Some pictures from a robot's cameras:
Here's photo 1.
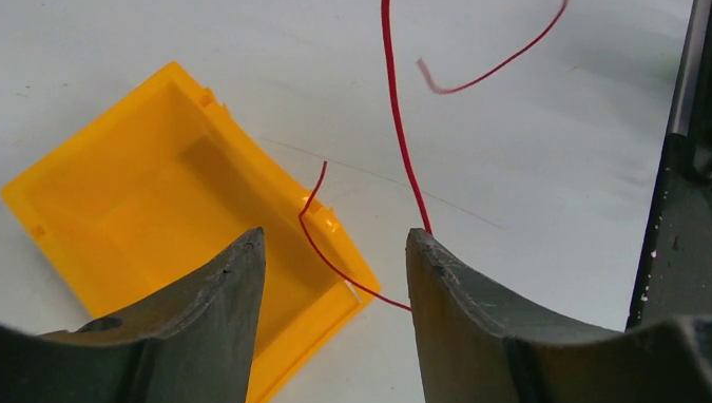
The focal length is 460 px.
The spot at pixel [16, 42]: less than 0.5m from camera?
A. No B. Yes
B. Yes

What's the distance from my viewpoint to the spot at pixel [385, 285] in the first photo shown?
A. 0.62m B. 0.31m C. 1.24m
B. 0.31m

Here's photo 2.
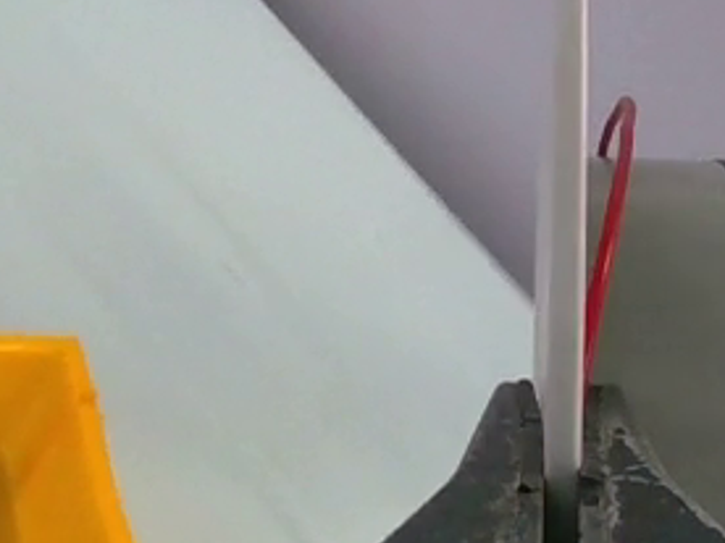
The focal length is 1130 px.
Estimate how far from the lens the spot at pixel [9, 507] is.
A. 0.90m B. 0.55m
B. 0.55m

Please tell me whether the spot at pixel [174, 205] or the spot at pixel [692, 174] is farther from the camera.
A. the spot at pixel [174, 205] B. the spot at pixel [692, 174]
A. the spot at pixel [174, 205]

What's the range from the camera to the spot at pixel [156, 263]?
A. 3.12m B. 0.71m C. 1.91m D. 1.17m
B. 0.71m

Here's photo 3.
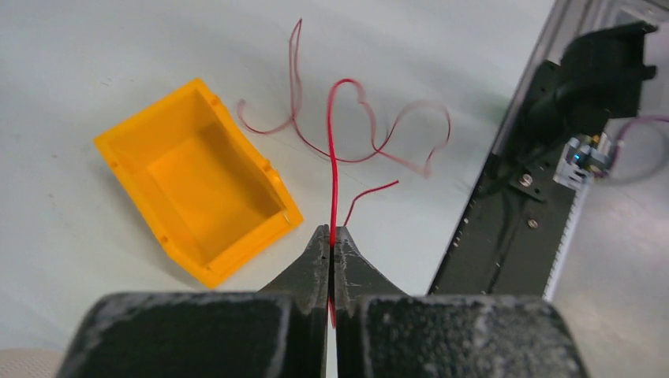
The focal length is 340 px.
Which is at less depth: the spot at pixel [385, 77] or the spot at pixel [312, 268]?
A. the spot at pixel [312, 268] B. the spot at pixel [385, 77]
A. the spot at pixel [312, 268]

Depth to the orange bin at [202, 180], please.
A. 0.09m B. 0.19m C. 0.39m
C. 0.39m

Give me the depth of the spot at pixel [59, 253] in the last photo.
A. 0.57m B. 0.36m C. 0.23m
B. 0.36m

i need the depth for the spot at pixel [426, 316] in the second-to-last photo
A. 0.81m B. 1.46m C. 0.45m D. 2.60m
A. 0.81m

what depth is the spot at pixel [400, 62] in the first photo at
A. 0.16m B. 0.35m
B. 0.35m

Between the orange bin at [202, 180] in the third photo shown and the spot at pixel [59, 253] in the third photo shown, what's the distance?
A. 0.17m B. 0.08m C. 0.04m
A. 0.17m

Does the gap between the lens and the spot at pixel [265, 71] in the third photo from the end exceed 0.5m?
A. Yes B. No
B. No

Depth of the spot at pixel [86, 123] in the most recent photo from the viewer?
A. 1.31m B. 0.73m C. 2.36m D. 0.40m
D. 0.40m

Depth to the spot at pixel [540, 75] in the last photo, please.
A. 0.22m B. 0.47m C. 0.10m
B. 0.47m

